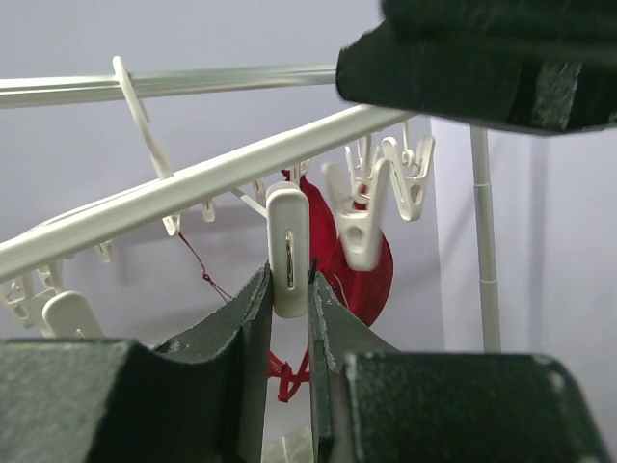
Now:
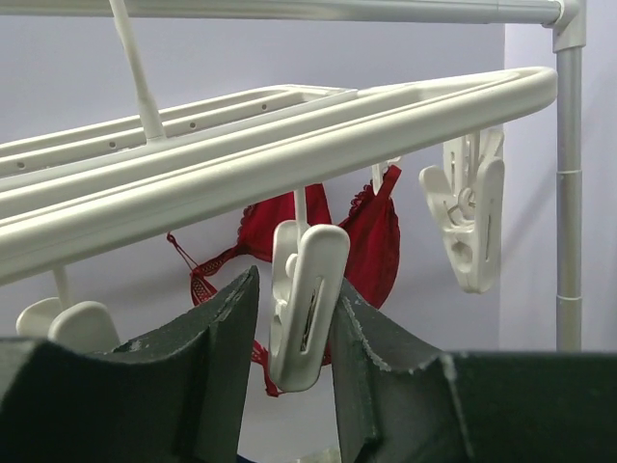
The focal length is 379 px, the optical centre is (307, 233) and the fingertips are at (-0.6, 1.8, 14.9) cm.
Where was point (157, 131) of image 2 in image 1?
[168, 174]
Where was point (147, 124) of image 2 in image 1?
[161, 171]
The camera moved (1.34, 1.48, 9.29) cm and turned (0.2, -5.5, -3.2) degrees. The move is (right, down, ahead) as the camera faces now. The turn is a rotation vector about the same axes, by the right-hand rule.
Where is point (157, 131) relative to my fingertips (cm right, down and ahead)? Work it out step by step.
Same point in image 1: (168, 174)
Lens distortion: small
Corrected for the turn = (168, 174) rotated by (-0.2, 5.5, 3.2) degrees = (211, 171)
Disparity in x = 211 - 157 = 54 px
Pixels from centre = 211 - 307 = -96 px
Depth = (focal length × move right - pixels from centre × move ahead) / disparity = (379 × 1.34 - (-96) × 9.29) / 54 = (507.86 - (-891.84)) / 54 = 1399.7 / 54 = 25.9 cm
Right of the camera = (x - centre x) × depth / focal length = (157 - 307) × 25.9 / 379 = -10.3 cm
Down from the camera = (y - centre y) × depth / focal length = (131 - 233) × 25.9 / 379 = -7.0 cm
Offset = (right, down, depth) - fingertips = (-10.3, -7.0, 25.9) - (-0.6, 1.8, 14.9) = (-9.7, -8.8, 11.0) cm
Would the fingertips close on that exact spot? no
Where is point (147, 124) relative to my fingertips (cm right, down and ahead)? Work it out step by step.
Same point in image 1: (161, 171)
Lens distortion: small
Corrected for the turn = (161, 171) rotated by (-0.2, 5.5, 3.2) degrees = (205, 167)
Disparity in x = 205 - 147 = 58 px
Pixels from centre = 205 - 307 = -102 px
Depth = (focal length × move right - pixels from centre × move ahead) / disparity = (379 × 1.34 - (-102) × 9.29) / 58 = (507.86 - (-947.58)) / 58 = 1455.44 / 58 = 25.1 cm
Right of the camera = (x - centre x) × depth / focal length = (147 - 307) × 25.1 / 379 = -10.6 cm
Down from the camera = (y - centre y) × depth / focal length = (124 - 233) × 25.1 / 379 = -7.2 cm
Offset = (right, down, depth) - fingertips = (-10.6, -7.2, 25.1) - (-0.6, 1.8, 14.9) = (-10.0, -9.0, 10.2) cm
Would the fingertips close on that exact spot? no
